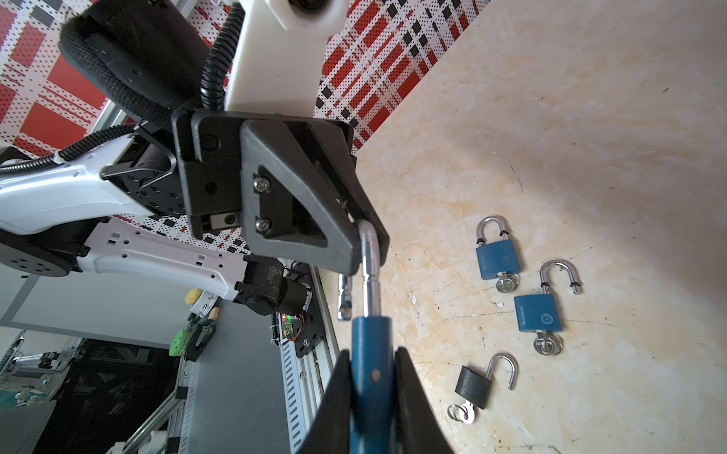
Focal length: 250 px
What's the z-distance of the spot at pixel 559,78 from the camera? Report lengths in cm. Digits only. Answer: 38.5
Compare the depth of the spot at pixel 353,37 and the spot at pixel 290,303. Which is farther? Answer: spot at pixel 353,37
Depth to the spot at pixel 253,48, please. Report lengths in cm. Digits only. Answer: 11.6
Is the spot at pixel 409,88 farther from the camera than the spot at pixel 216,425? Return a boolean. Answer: True
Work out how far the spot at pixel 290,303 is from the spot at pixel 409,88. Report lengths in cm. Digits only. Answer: 59.0
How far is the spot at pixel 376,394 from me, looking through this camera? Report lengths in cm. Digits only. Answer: 7.1
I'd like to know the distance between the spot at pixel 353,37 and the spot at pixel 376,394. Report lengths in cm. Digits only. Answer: 68.2
